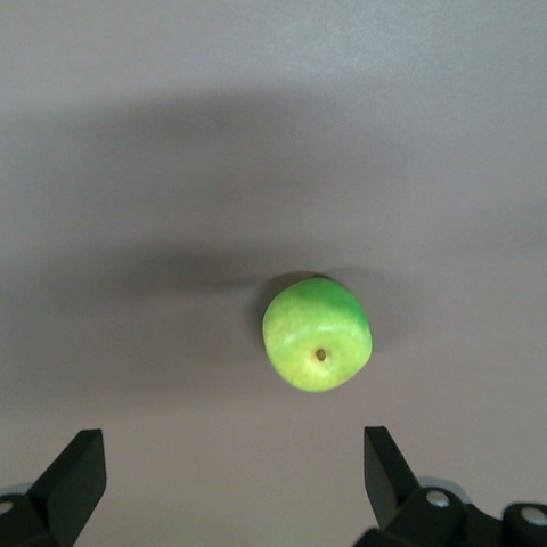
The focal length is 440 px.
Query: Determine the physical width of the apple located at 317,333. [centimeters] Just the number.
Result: 7.7
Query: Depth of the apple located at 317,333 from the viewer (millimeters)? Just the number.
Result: 308
